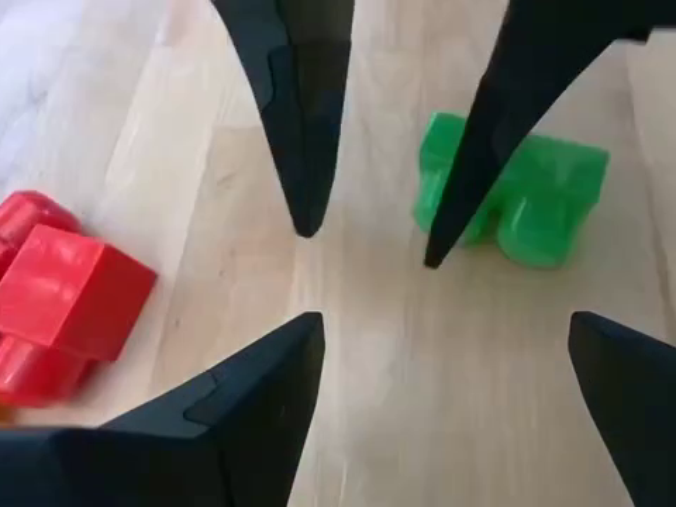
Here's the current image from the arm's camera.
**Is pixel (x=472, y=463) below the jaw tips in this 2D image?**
yes

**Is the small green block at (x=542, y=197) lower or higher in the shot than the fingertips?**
higher

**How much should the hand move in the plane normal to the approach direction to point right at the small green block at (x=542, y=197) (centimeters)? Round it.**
4 centimeters to the right, 2 centimeters up

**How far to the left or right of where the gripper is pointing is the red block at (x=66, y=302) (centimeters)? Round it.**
12 centimeters to the left

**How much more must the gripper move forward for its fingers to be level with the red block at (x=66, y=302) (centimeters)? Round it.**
~4 centimeters

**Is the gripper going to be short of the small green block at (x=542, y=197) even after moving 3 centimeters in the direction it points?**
yes

